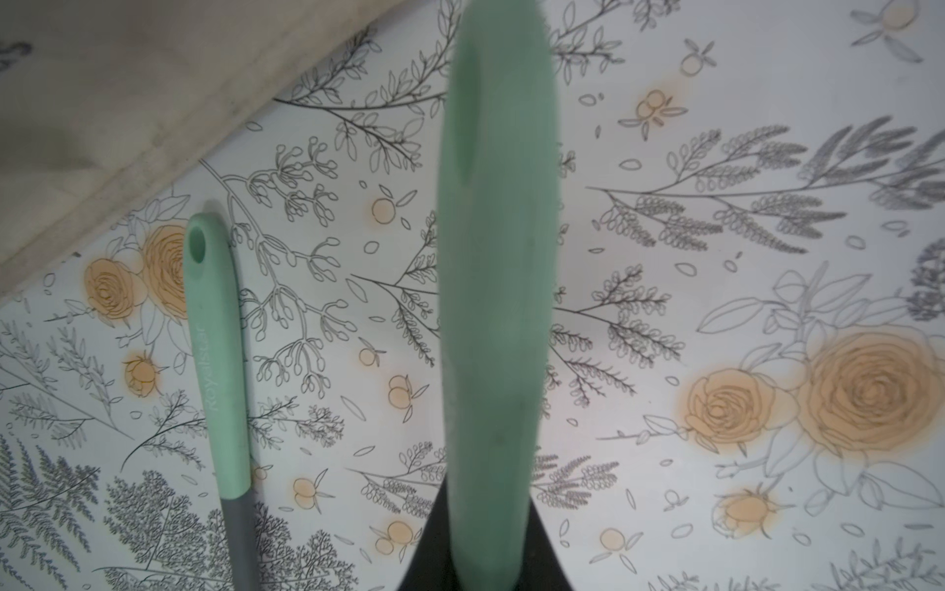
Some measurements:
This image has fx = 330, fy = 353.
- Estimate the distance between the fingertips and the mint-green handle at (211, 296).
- 122mm
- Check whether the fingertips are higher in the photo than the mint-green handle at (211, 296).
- no
